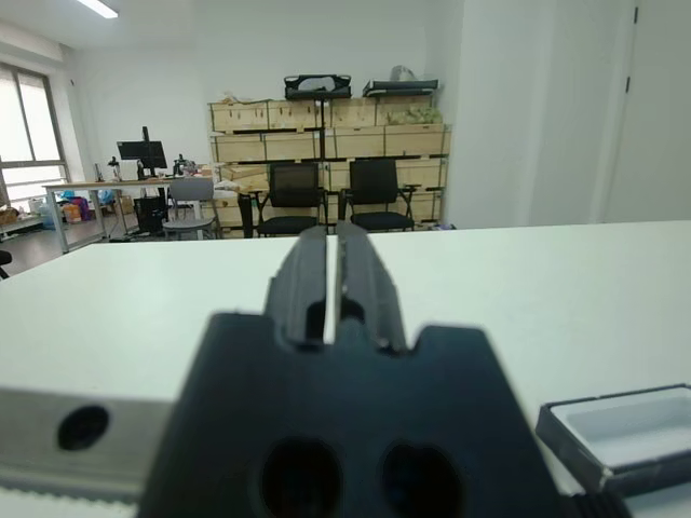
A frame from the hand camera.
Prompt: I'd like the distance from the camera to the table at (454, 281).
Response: ~0.44 metres

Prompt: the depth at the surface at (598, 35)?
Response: ~2.07 metres

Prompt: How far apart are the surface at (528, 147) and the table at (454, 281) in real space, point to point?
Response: ~2.71 metres

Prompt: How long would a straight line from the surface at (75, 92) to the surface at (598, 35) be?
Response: ~6.03 metres

